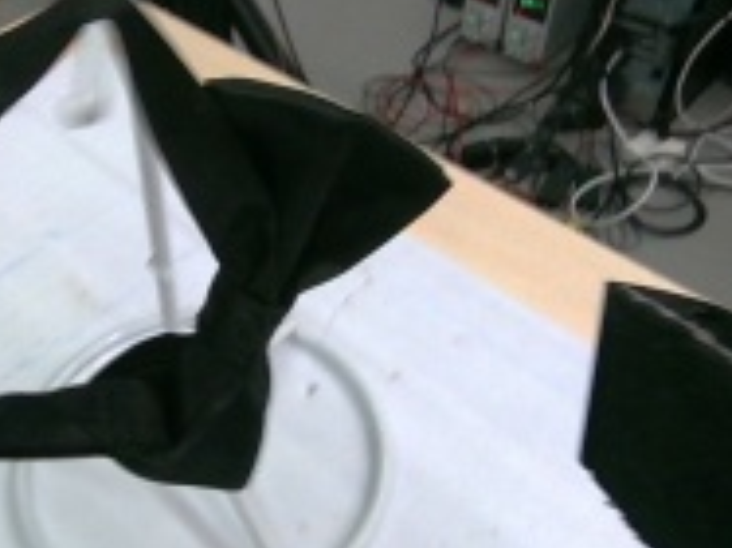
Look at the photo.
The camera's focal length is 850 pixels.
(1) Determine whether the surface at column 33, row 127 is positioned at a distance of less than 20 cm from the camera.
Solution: no
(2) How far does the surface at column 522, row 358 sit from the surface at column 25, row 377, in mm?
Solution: approx. 197 mm
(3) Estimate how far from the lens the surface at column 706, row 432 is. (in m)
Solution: approx. 0.09 m
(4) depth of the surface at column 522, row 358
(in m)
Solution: approx. 0.35 m
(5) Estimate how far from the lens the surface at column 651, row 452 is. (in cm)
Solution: approx. 10 cm
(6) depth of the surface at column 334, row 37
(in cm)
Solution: approx. 186 cm
